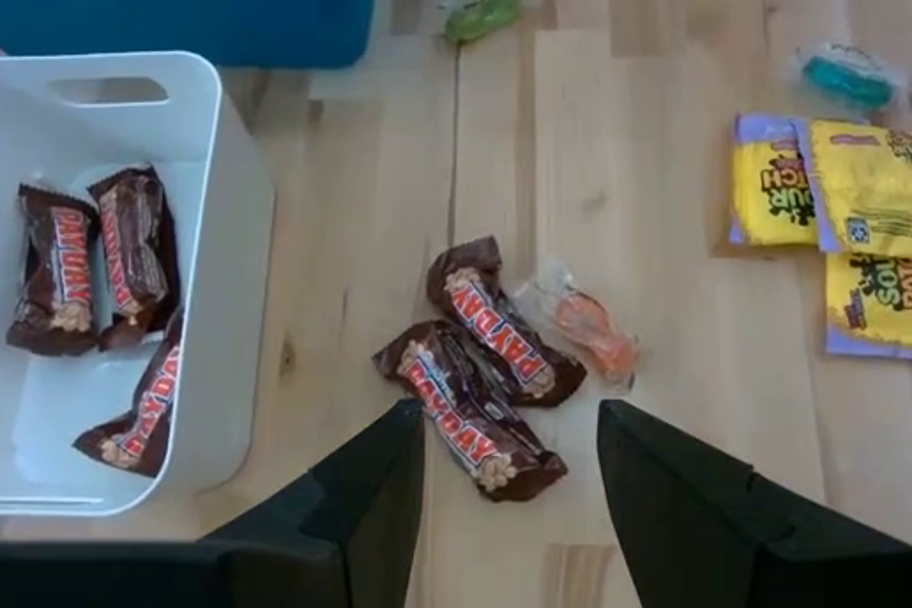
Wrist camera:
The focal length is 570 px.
Suppose the image is mirrored across its vertical midline. Is the yellow packet at pixel (882,188) then right or left of centre? Left.
If a tool must reach the yellow packet at pixel (882,188) from the side facing the dark brown candy bar at pixel (501,453), is that left or right, from the camera's view? Left.
